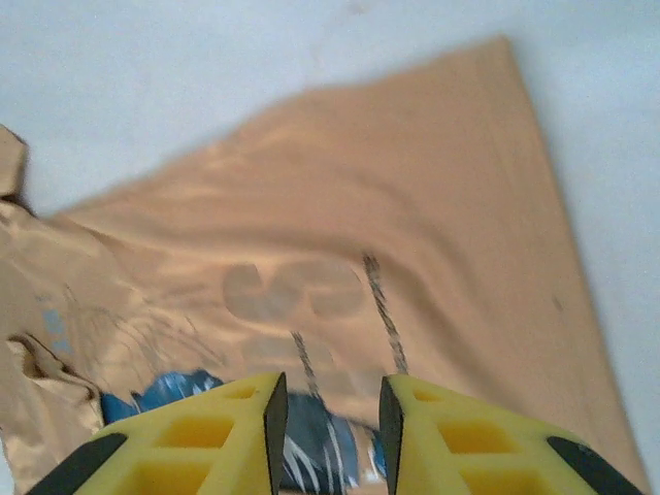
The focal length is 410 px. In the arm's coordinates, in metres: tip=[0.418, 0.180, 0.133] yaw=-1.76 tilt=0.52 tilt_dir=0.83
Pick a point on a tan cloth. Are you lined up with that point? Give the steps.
Tan cloth: pixel (414, 206)
Spot straight below the gripper: (439, 273)
Error right in the image ≈ -0.013 m
Error up in the image ≈ 0.032 m
Image right, in the arm's axes = (cos(yaw), sin(yaw)) = (cos(-1.76), sin(-1.76)) = (-0.188, -0.982)
Image up, in the arm's axes = (-sin(yaw), cos(yaw)) = (0.982, -0.188)
Move = error right × image right + error up × image up = -0.013 × (-0.188, -0.982) + 0.032 × (0.982, -0.188) = (0.034, 0.007) m
Goal = tip + move = (0.418, 0.180) + (0.034, 0.007) = (0.452, 0.187) m
Length of the move = √(0.034² + 0.007²) = 0.035 m
Lined up (within 0.02 m)? 0.035 ≥ 0.02, so no
